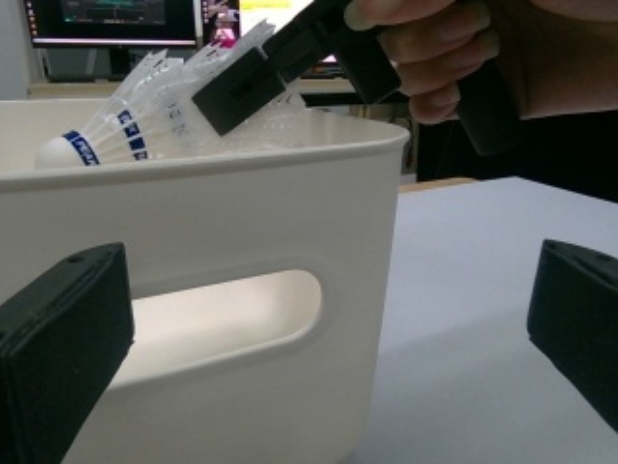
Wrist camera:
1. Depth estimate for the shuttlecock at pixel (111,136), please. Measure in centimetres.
19.0cm
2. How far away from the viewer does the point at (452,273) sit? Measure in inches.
14.9in
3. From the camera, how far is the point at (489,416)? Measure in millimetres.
223mm
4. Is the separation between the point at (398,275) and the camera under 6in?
No
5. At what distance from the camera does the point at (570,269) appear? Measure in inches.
3.2in
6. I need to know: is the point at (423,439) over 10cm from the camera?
Yes
